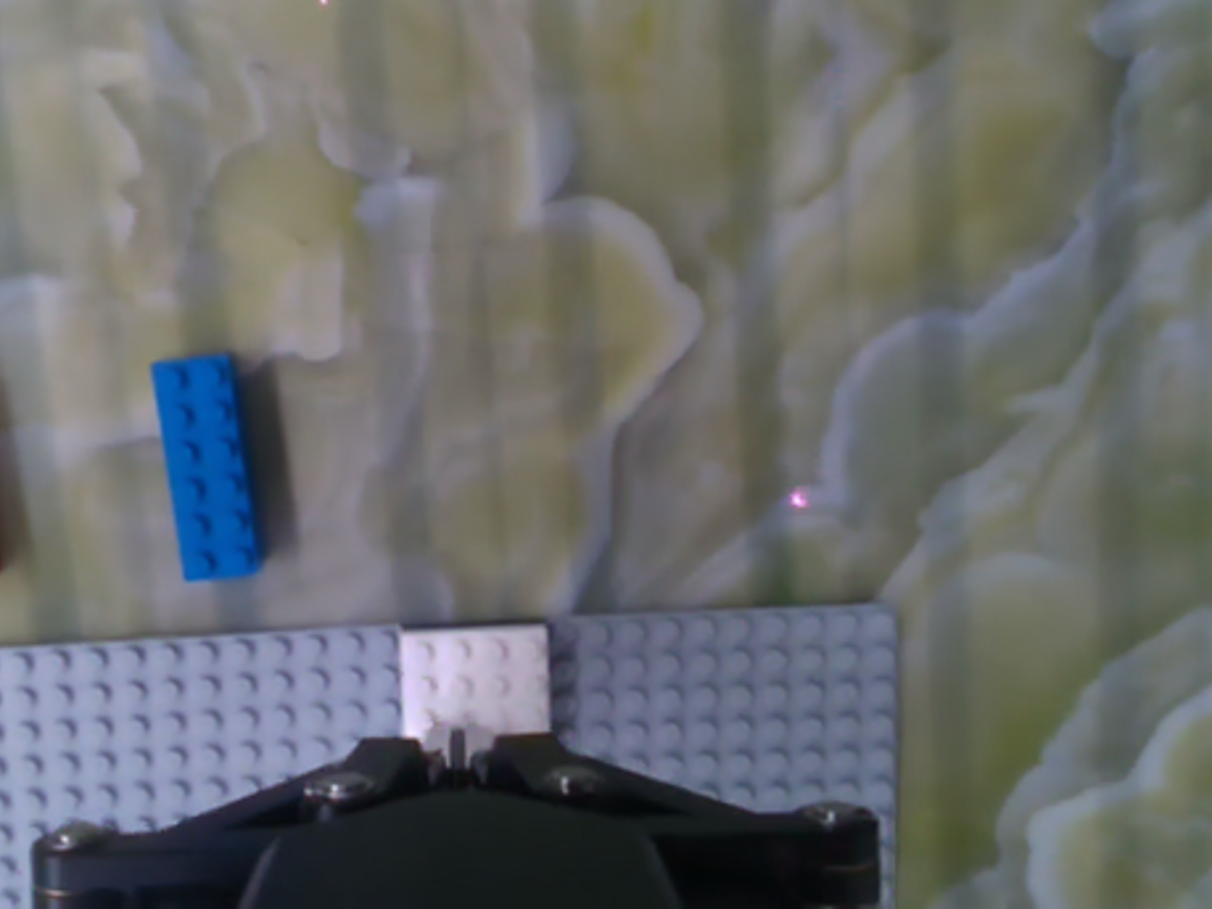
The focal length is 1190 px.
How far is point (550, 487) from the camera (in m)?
0.266
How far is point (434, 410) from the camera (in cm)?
26.2
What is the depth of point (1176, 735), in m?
0.281
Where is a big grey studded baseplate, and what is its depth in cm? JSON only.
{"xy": [732, 701], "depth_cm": 27.1}
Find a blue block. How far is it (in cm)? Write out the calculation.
Location: (212, 487)
Edge pixels: (191, 361), (225, 577)
Size in the image = √((225 - 191)² + (577 - 361)²) = 219 px
Actual size ≈ 4.7 cm
Distance = focal length × actual size / size in the image = 1190 × 4.7 / 219 = 25.5 cm
